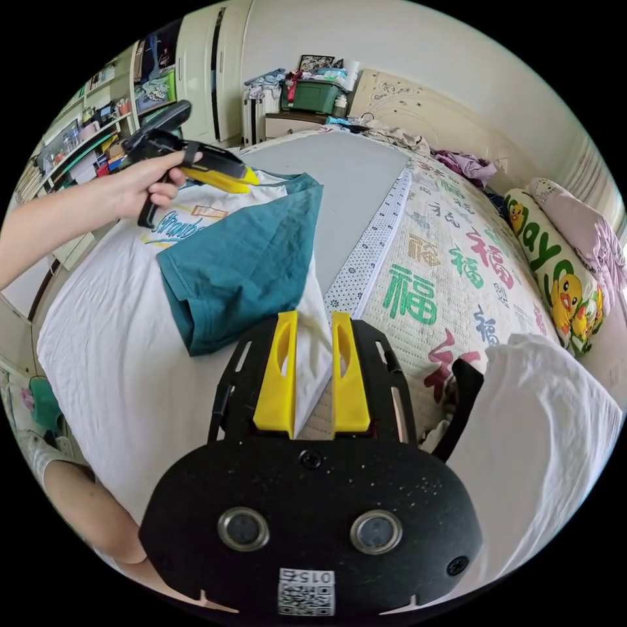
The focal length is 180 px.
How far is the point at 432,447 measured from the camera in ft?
0.558

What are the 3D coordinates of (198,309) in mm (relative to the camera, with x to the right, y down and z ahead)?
(-149, -10, 214)

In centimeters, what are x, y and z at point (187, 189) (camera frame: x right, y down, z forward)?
(-34.4, -35.2, 36.3)

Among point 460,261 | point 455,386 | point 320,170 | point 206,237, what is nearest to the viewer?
point 455,386

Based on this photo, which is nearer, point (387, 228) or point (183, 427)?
point (183, 427)

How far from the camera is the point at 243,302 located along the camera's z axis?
0.234m

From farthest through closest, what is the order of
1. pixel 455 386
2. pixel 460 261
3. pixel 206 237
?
pixel 460 261, pixel 206 237, pixel 455 386

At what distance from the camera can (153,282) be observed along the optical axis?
0.772 feet

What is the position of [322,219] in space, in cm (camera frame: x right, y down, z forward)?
(2.1, -19.8, 34.2)

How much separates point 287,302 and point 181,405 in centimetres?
18.9

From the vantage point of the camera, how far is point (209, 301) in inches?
9.02

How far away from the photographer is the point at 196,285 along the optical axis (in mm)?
242

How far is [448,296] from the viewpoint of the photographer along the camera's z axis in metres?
0.314

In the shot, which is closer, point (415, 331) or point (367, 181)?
point (415, 331)

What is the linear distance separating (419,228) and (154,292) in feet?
1.976

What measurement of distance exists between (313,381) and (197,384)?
14.2 centimetres

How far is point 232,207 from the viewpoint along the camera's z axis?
33.1 cm

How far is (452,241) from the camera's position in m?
0.409

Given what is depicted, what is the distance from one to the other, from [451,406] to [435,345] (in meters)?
0.104

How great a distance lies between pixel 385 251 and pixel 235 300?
29.4 centimetres

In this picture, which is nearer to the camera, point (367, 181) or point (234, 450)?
point (234, 450)

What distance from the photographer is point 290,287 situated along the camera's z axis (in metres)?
0.250

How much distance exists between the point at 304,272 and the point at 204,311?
0.148m
